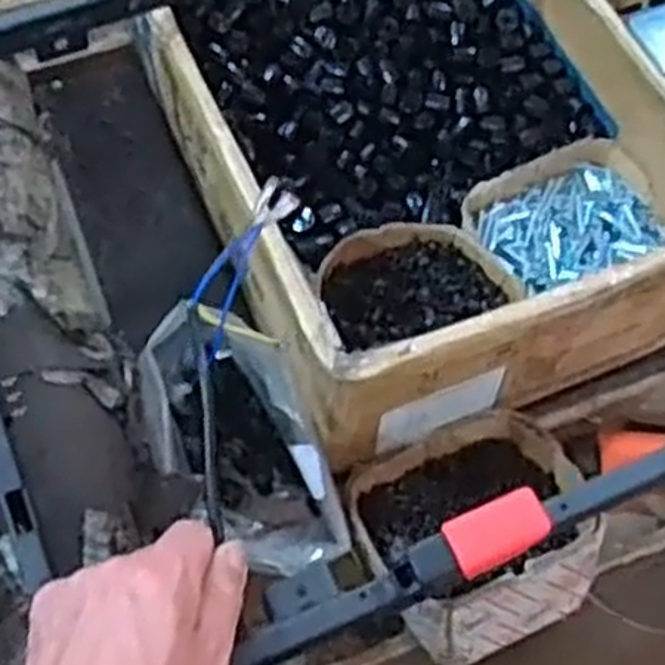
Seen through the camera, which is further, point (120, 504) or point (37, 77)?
point (37, 77)

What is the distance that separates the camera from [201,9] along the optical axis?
94.0 centimetres

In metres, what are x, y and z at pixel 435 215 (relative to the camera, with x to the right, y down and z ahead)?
(0.086, -0.099, 0.890)

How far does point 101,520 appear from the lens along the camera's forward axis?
0.634 meters

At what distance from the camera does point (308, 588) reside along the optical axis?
59.1 cm

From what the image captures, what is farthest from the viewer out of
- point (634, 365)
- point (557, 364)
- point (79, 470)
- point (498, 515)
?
point (634, 365)

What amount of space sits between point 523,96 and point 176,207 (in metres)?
0.331

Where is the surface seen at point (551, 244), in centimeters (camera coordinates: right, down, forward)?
(18.4, -7.4, 89.0)

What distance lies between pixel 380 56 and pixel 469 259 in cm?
22.6

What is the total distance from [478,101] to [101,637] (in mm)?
602

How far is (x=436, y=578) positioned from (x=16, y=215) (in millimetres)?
377

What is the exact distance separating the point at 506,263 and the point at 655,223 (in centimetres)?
13.3

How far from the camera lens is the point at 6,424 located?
63.9 centimetres

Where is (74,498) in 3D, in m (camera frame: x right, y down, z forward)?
(-0.157, 0.101, 0.652)

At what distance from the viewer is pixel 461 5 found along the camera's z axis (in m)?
0.962

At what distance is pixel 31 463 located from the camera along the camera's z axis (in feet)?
2.112

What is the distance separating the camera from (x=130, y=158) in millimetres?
988

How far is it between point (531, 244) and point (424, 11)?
9.79 inches

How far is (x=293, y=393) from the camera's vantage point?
30.84 inches

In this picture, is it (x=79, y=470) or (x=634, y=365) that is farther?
(x=634, y=365)

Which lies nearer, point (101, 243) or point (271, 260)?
point (271, 260)

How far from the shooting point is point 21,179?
0.744 meters

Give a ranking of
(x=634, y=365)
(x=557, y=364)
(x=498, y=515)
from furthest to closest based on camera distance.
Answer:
(x=634, y=365) → (x=557, y=364) → (x=498, y=515)
